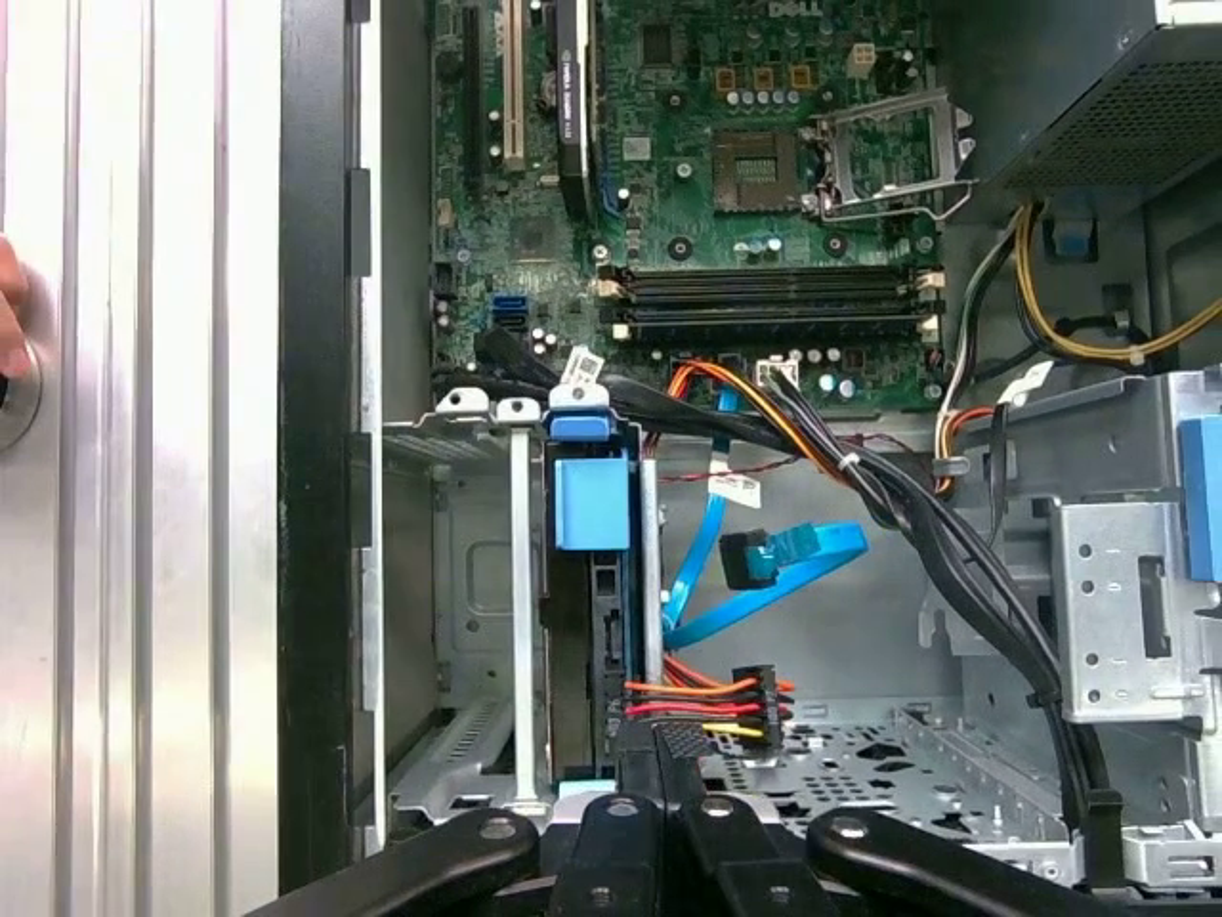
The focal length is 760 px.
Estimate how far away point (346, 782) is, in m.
0.200
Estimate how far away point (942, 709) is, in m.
0.365
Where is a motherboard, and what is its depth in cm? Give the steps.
Pixel: (638, 195)
Edge pixels: (436, 208), (923, 208)
Apparent size = 923 - 436 = 487 px
Actual size ≈ 22.9 cm
Distance = focal length * actual size / apparent size = 760 * 22.9 / 487 = 35.7 cm
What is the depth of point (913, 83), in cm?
36.7
